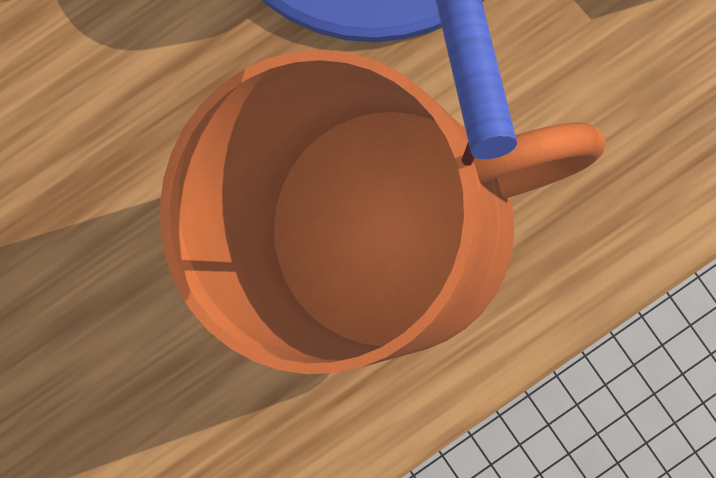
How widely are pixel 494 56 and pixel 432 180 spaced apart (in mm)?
174

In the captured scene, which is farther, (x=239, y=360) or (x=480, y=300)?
(x=239, y=360)

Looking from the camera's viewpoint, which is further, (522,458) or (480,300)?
(522,458)

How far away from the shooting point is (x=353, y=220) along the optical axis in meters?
0.476

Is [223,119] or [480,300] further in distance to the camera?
[480,300]

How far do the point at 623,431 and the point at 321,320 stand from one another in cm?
103.2

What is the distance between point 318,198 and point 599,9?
0.148 meters

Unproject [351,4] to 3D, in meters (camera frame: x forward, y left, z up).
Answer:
(0.526, 0.002, 0.092)

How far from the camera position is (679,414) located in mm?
1449

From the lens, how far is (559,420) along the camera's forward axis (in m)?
1.450

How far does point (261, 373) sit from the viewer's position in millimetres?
527

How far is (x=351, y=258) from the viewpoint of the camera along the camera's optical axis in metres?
0.476

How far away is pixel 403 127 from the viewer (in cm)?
47.4

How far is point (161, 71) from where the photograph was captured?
539 mm

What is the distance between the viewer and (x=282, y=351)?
385mm

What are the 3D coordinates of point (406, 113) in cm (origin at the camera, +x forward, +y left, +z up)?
(47.4, -1.7, 4.4)

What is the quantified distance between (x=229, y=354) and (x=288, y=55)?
0.616 feet

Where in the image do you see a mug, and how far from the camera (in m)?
(343,212), 0.477 m
